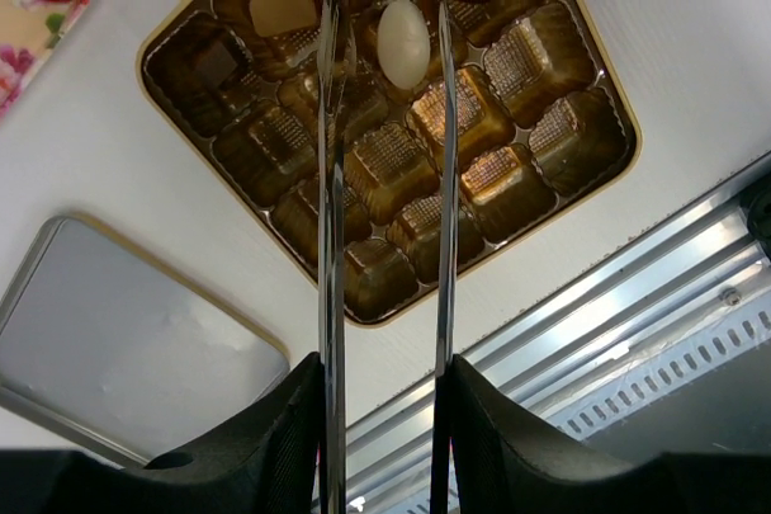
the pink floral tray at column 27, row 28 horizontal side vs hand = left
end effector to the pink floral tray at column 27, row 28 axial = 20.1 centimetres
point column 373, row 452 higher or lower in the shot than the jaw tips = lower
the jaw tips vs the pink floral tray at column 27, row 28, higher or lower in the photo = lower
